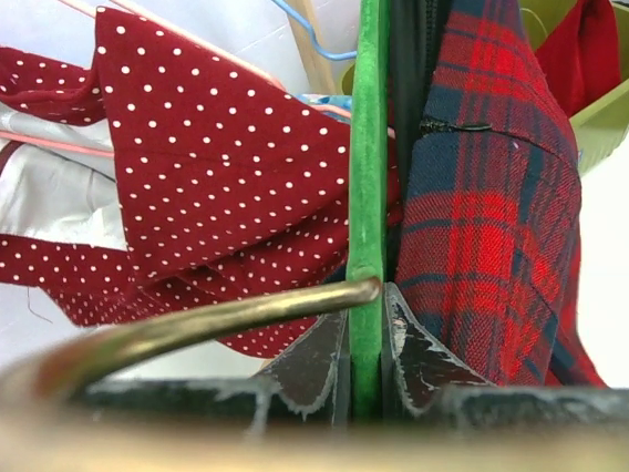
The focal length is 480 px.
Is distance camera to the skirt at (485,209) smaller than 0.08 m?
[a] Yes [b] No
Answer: b
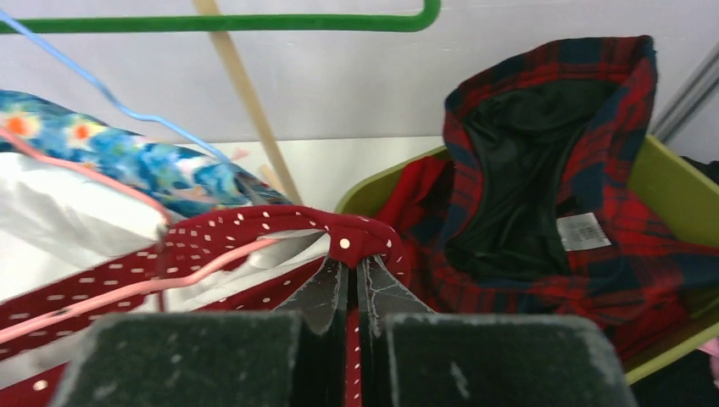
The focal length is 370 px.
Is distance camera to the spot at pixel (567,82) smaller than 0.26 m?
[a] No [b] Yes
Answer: a
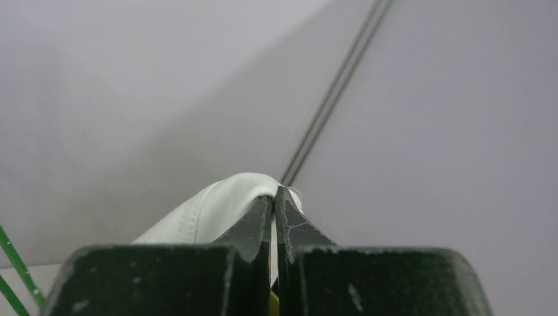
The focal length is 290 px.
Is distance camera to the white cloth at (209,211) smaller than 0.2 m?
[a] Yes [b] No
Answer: a
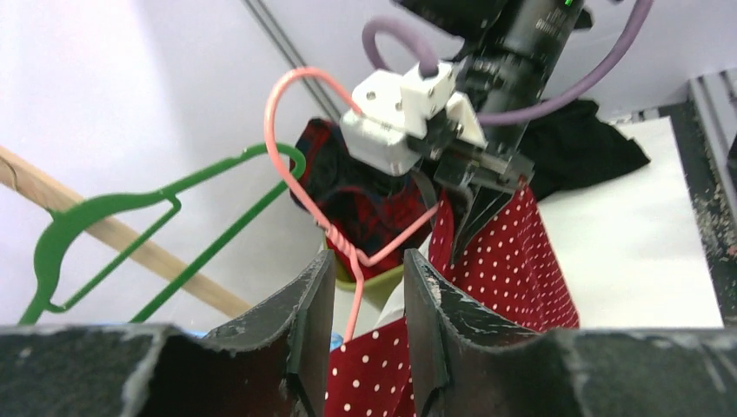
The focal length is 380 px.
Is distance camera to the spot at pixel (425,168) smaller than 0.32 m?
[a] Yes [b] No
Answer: a
